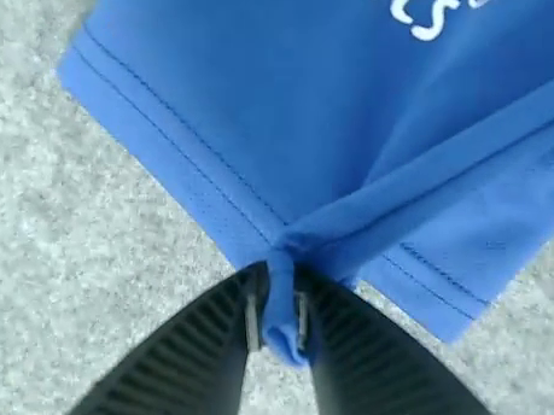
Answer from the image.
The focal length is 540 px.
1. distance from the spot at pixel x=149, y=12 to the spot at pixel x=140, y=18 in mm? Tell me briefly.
About 3 mm.
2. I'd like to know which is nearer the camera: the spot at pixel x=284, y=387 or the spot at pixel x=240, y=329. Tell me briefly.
The spot at pixel x=240, y=329 is nearer.
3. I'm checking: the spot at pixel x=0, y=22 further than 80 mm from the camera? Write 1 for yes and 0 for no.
1
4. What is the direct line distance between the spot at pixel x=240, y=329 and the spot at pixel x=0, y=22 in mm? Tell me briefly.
It's about 131 mm.
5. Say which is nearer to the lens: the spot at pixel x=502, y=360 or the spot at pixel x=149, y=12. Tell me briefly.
The spot at pixel x=149, y=12 is the nearer one.
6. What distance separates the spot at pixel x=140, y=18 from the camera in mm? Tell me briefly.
The depth is 165 mm.
